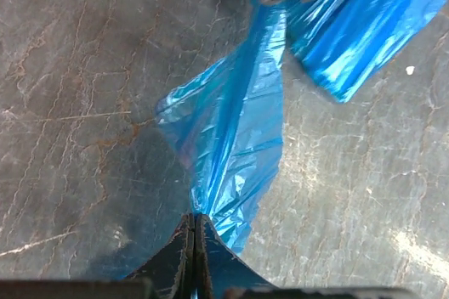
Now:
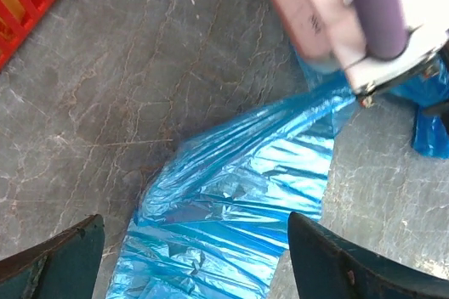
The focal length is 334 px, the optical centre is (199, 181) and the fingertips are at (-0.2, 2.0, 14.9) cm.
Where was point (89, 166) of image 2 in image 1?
[43, 141]
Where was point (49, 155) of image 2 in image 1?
out of view
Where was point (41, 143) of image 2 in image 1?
out of view
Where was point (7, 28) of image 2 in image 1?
out of view
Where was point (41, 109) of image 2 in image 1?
out of view
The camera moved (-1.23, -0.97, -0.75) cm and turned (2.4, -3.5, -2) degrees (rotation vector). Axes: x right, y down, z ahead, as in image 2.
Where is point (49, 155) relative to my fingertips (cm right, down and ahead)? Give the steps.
Same point in image 1: out of view, so can't triangulate
Depth ≈ 23.4 cm
Right of the camera = (x - centre x) * depth / focal length = (49 - 199) * 23.4 / 334 = -10.5 cm
Down from the camera = (y - centre y) * depth / focal length = (155 - 181) * 23.4 / 334 = -1.8 cm
Offset = (right, down, depth) - fingertips = (-10.5, -1.8, 23.4) - (-0.2, 2.0, 14.9) = (-10.3, -3.8, 8.5) cm
Is that point where the fingertips would close? no
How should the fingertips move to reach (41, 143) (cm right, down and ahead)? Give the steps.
Same point in image 1: out of view, so can't triangulate
Depth ≈ 23.4 cm
Right of the camera = (x - centre x) * depth / focal length = (41 - 199) * 23.4 / 334 = -11.1 cm
Down from the camera = (y - centre y) * depth / focal length = (143 - 181) * 23.4 / 334 = -2.7 cm
Offset = (right, down, depth) - fingertips = (-11.1, -2.7, 23.4) - (-0.2, 2.0, 14.9) = (-10.9, -4.7, 8.5) cm
Is that point where the fingertips would close? no
